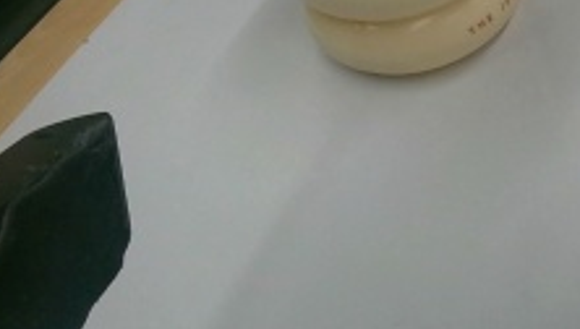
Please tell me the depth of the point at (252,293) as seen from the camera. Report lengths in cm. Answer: 22.1 centimeters.
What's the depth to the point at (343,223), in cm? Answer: 22.3 centimeters.
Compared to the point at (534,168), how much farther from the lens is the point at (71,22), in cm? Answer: 22.3 centimeters.
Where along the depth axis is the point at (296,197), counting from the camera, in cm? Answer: 23.8 centimeters.
